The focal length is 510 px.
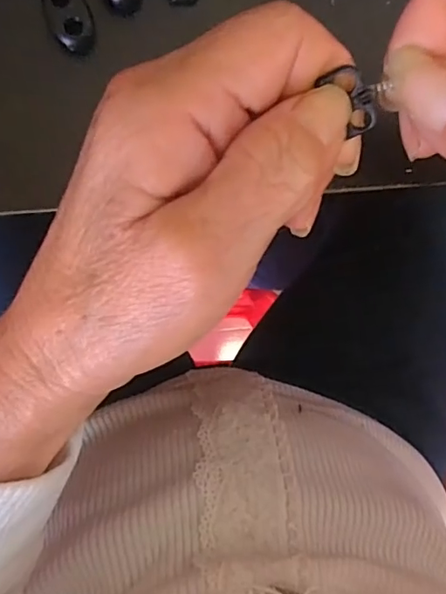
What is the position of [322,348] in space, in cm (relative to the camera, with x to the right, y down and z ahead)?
(8.9, 4.6, 45.9)

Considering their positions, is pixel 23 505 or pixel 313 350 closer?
pixel 23 505

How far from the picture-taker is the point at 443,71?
11.5 centimetres

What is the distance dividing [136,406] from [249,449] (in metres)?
0.087

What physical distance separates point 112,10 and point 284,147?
10.7 centimetres

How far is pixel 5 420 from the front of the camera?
5.55 inches

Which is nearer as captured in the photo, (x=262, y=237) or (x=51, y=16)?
(x=262, y=237)

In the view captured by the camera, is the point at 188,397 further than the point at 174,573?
Yes

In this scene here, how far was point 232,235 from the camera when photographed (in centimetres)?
10.8

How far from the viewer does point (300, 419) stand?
0.304m

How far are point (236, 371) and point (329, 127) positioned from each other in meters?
0.248

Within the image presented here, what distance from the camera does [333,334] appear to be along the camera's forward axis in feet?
1.500

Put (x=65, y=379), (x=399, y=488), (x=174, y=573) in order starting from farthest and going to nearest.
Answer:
(x=399, y=488) > (x=174, y=573) > (x=65, y=379)

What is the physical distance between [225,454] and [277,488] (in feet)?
0.102

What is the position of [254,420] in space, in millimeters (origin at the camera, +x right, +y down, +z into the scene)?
(18, 69, 289)

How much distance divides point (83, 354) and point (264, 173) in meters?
0.065

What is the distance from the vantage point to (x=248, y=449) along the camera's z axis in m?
0.274

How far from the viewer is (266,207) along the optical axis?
0.361 feet

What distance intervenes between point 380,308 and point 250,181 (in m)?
0.366

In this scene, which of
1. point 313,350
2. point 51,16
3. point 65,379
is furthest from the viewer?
point 313,350

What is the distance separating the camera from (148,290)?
0.113 meters

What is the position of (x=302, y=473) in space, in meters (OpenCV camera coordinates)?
(0.042, 0.092, 0.273)

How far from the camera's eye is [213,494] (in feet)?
0.844
